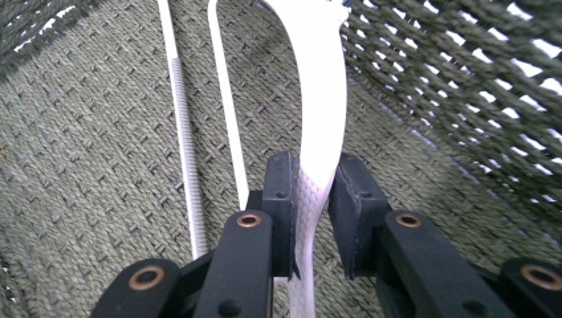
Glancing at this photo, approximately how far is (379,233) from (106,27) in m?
0.267

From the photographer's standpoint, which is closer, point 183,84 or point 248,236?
point 248,236

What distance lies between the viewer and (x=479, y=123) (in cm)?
14.0

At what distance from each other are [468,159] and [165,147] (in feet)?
0.637

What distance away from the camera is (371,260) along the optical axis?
0.076 meters

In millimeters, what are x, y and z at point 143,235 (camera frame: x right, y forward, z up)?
(-89, 185, -49)

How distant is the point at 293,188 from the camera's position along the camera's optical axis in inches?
3.39

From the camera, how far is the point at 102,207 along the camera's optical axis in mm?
193

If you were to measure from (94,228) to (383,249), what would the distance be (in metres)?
0.194

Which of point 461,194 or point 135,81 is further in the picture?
point 135,81

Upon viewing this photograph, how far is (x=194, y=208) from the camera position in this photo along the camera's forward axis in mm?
182

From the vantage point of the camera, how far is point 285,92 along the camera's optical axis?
0.198 meters

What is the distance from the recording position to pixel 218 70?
0.210m

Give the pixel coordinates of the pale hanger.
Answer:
[318,86]

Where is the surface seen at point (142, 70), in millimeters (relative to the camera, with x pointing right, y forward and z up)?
(-106, 219, 68)

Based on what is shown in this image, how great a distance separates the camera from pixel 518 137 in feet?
0.416

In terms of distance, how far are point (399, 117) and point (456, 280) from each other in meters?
0.149

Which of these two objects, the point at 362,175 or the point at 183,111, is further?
the point at 183,111

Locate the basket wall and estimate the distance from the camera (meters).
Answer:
(456, 111), 0.146 meters
